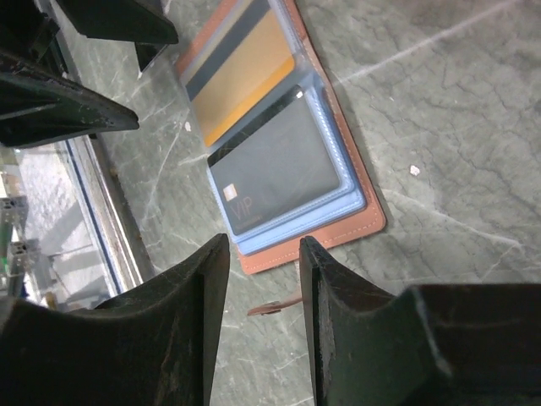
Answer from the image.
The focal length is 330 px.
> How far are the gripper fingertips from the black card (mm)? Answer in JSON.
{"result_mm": 44}
